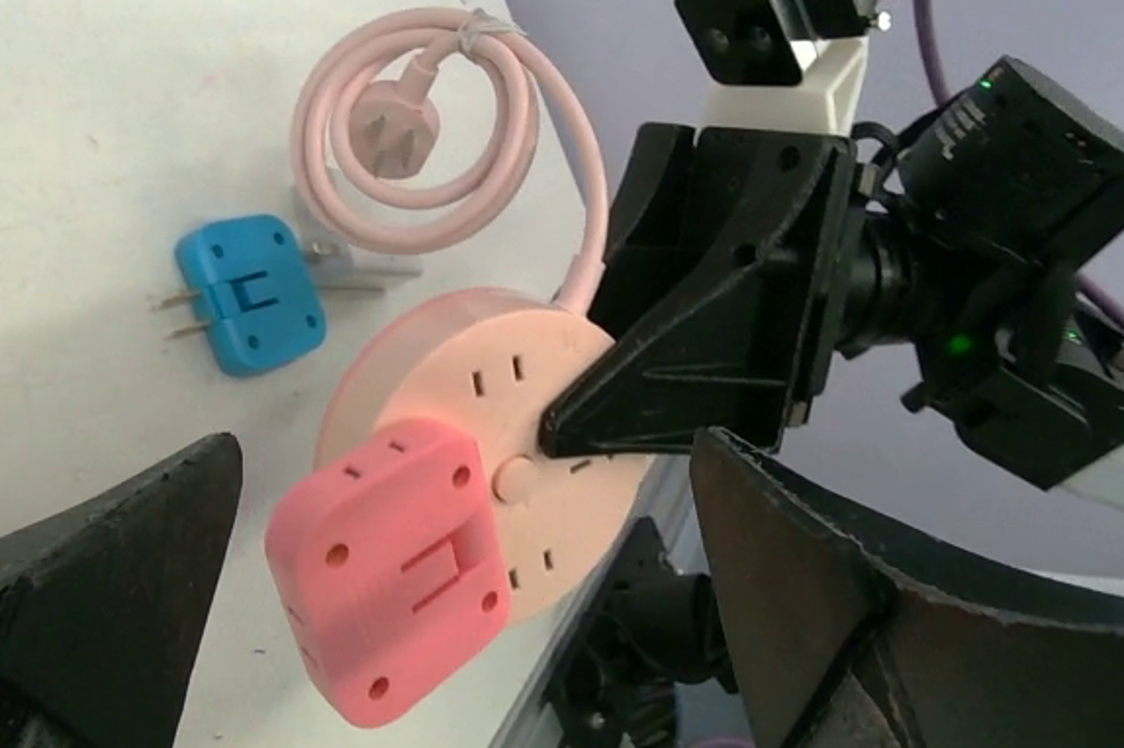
(1) From where this photo was taken, how far away is the plug?
A. 1 inch
B. 4 inches
C. 2 inches
D. 7 inches
Solution: D
(2) gripper aperture needed for the plug? Roughly is fine.
Solution: 2 inches
(3) Between the plug located at (390,568) and the round pink socket located at (459,378), what's the distance? Roughly is fine.
Solution: 2 inches
(4) please estimate depth for the round pink socket
A. 16 inches
B. 8 inches
C. 4 inches
D. 2 inches
Solution: B
